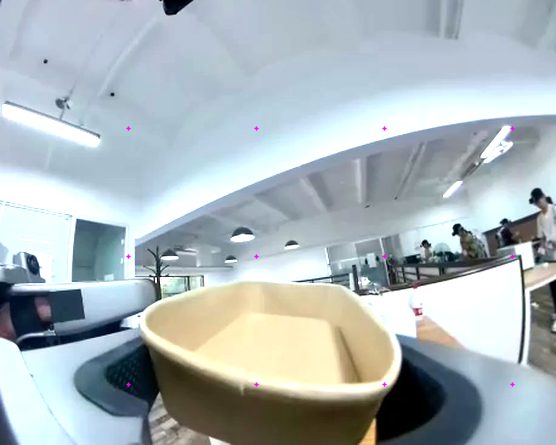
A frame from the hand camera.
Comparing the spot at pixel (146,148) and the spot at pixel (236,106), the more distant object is the spot at pixel (146,148).
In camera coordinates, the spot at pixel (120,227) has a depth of 2.59 m.
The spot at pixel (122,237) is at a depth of 2.60 m.
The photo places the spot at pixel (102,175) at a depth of 2.43 m.
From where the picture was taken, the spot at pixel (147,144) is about 2.73 m away.
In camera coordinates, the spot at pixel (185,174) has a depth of 2.49 m.
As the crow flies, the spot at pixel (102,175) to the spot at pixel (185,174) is 1.73 m.
